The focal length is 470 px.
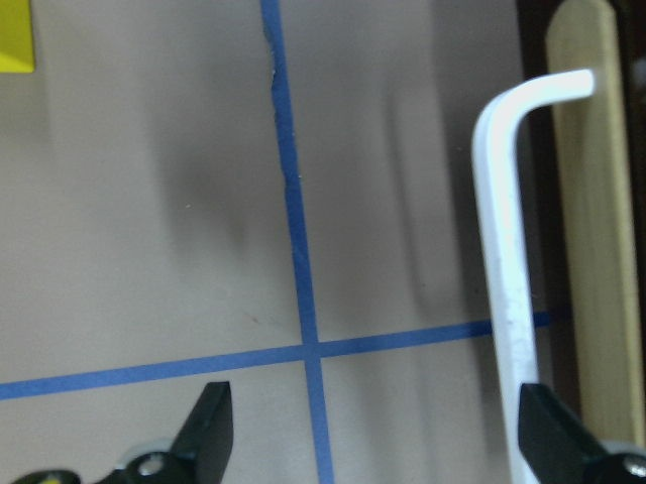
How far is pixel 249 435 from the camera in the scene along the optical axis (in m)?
0.30

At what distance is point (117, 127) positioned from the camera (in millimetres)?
261

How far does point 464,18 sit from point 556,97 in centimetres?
14.0

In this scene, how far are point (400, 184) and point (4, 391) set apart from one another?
266 mm

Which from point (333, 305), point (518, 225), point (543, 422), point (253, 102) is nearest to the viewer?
point (543, 422)

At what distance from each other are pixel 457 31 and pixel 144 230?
21.5cm

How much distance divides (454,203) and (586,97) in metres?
0.12

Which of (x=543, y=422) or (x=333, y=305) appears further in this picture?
(x=333, y=305)

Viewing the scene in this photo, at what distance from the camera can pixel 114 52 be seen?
0.835 ft

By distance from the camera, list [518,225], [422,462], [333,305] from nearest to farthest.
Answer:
[518,225]
[333,305]
[422,462]

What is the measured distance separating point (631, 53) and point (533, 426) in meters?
0.13

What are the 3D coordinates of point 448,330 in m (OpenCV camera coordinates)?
(0.076, 0.058, 0.305)

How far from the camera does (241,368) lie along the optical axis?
0.965ft

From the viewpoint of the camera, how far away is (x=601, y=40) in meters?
0.16

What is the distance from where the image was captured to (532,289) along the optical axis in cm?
30.8

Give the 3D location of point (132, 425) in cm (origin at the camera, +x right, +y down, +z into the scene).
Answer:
(-12.3, 11.4, 29.2)

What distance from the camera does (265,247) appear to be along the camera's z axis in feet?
0.93

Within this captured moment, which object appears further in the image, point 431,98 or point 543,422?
point 431,98

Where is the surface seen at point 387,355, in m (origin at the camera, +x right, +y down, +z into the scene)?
(0.036, 0.074, 0.304)

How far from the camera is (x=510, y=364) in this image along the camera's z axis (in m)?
0.15

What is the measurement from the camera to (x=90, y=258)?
272 millimetres

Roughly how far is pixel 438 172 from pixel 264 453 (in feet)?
0.69
